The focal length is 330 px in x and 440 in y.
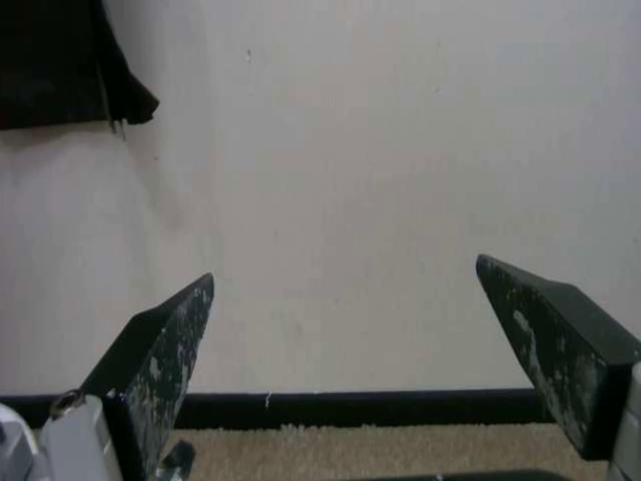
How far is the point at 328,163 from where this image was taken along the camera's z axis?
1.457 feet

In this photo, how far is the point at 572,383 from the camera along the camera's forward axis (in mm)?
81

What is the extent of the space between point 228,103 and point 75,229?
25.9 cm

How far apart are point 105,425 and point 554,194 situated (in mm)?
564

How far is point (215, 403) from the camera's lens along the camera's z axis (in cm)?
55.6

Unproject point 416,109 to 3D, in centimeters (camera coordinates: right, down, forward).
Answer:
(12.7, -13.3, 42.7)

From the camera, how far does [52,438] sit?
6.5cm

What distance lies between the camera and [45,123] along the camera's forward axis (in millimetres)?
392

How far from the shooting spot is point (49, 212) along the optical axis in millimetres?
446

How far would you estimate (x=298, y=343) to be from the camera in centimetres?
53.4

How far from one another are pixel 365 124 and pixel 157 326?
38.1cm

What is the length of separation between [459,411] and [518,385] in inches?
4.34

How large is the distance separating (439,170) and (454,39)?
12.4 cm

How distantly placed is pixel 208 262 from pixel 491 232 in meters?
0.423

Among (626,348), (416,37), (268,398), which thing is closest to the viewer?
(626,348)

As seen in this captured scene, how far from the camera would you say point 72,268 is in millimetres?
474

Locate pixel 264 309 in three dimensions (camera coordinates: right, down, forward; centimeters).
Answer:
(-8.7, 7.7, 51.2)

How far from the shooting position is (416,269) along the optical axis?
50.1cm

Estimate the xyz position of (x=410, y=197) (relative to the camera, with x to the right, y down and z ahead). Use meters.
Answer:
(0.129, -0.049, 0.465)

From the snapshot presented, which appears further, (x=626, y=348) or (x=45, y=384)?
(x=45, y=384)

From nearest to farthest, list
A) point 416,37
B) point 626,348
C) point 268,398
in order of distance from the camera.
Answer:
point 626,348
point 416,37
point 268,398

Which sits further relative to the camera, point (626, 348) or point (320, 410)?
point (320, 410)
